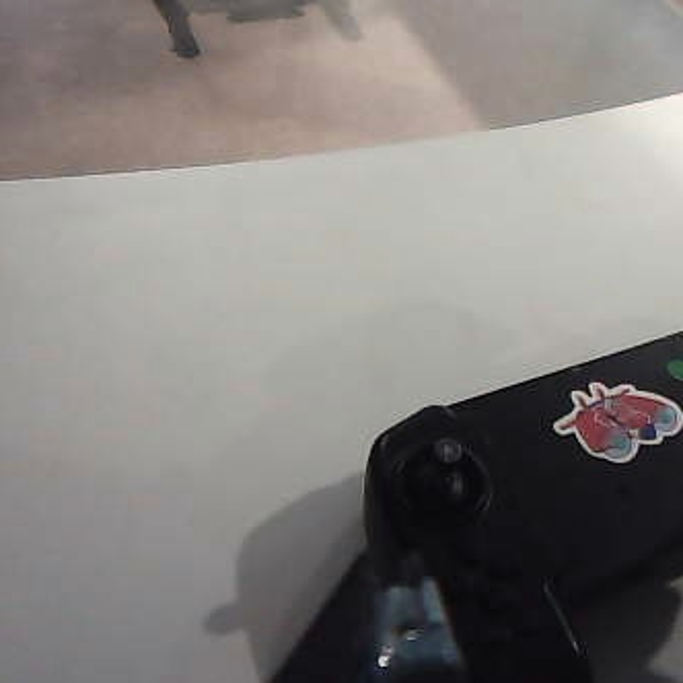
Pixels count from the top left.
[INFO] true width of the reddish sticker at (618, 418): 1.4 in
